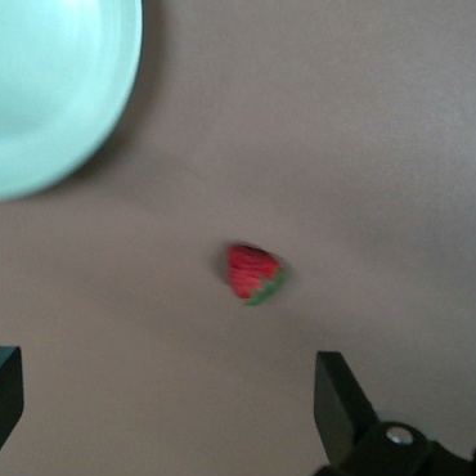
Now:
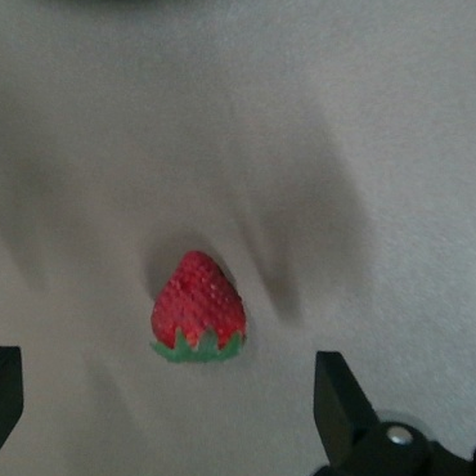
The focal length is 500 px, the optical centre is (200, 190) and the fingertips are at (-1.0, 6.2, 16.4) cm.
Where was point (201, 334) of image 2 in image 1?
[258, 282]
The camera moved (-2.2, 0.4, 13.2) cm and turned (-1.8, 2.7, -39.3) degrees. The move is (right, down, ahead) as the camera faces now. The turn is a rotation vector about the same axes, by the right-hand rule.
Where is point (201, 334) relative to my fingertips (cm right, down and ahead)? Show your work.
In image 1: (258, 282)
Lens distortion: small
Corrected for the turn = (258, 282) rotated by (1.8, -2.7, 39.3) degrees = (170, 275)
Disparity in y = 275 − 334 = -59 px
Pixels from centre = 275 − 190 = 85 px
Depth = (focal length × move down − pixels from centre × move ahead) ÷ disparity = (500 × 0.4 − 85 × 13.2) ÷ (-59) = (200 − 1122) ÷ (-59) = -922 ÷ (-59) = 15.6 cm
Right of the camera = (x − centre x) × depth ÷ focal length = (201 − 200) × 15.6 ÷ 500 = 0.0 cm
Down from the camera = (y − centre y) × depth ÷ focal length = (334 − 190) × 15.6 ÷ 500 = 4.5 cm
From the fingertips = (right, down, depth) − fingertips = (0.0, 4.5, 15.6) − (-1.0, 6.2, 16.4) = (1.0, -1.7, -0.8) cm
Between the fingers? maybe
